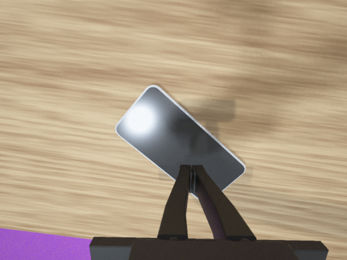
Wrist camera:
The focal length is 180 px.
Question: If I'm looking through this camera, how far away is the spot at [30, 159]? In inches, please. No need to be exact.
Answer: 9 inches

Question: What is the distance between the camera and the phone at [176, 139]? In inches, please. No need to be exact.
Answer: 8 inches

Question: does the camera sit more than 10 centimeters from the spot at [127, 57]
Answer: yes

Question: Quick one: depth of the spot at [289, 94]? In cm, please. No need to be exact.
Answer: 20 centimeters

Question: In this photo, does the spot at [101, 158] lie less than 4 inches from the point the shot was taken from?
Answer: no

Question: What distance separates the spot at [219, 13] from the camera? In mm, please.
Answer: 177 millimeters

